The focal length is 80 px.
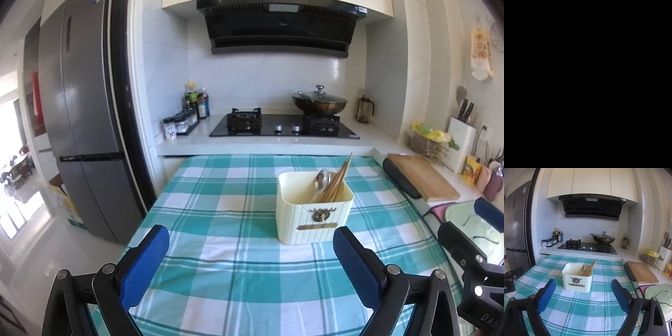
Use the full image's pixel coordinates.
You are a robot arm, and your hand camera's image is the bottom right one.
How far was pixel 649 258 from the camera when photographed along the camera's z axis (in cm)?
66.7

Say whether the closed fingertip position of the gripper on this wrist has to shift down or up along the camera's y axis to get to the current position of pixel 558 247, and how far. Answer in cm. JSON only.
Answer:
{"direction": "up", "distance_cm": 11.1}

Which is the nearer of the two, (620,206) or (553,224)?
(620,206)

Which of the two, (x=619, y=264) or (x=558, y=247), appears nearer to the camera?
(x=619, y=264)

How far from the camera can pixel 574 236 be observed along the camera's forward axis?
1.366m

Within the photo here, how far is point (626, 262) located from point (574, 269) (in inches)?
19.67

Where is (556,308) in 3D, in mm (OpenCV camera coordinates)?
(-151, 271, 286)

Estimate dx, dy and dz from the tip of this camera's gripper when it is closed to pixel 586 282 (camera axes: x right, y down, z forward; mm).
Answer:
(-1, 113, 259)

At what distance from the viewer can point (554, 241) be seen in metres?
1.133

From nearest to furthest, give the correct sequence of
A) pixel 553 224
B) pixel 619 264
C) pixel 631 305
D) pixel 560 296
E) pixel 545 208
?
pixel 631 305, pixel 560 296, pixel 619 264, pixel 545 208, pixel 553 224

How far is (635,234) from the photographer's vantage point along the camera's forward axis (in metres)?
0.920

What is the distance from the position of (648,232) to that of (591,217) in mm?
862

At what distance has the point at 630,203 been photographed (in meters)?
0.890

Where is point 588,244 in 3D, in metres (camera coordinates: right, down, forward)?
(0.007, -0.113, 1.210)

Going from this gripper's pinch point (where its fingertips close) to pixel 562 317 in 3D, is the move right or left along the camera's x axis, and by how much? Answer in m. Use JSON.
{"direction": "left", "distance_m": 0.103}

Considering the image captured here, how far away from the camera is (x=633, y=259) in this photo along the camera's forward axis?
78.3 centimetres

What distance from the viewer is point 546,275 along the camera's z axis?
519 millimetres

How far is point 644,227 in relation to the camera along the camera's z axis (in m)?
0.742

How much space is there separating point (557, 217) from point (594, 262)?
1.217 m

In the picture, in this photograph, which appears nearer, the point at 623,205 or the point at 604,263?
the point at 604,263

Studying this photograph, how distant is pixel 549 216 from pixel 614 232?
109.1 cm

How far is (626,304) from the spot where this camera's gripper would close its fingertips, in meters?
0.079

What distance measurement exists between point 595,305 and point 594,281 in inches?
7.75

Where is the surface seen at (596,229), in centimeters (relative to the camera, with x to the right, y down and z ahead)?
(15.1, -38.2, 129.6)

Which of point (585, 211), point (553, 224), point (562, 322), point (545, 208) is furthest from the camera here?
point (553, 224)

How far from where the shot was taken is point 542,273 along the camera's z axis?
1.752 feet

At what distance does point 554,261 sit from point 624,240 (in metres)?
1.056
